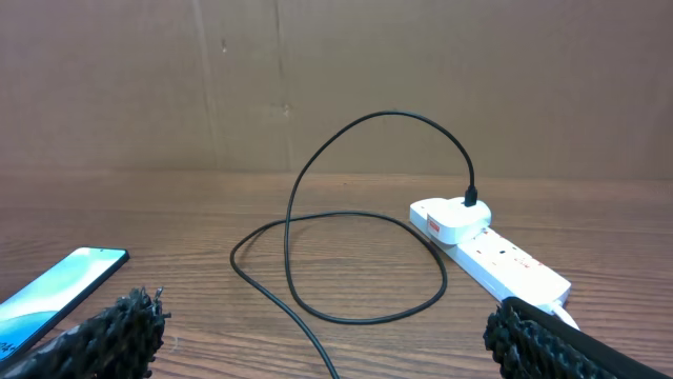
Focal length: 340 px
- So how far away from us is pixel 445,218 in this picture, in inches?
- Somewhere near 15.1 inches.
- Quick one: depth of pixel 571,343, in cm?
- 6.8 centimeters.
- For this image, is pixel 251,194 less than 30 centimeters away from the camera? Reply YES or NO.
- NO
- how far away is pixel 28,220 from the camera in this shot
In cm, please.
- I'd estimate 52.2 centimeters.
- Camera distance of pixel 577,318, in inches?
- Maybe 12.3 inches.
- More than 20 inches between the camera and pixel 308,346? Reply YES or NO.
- NO
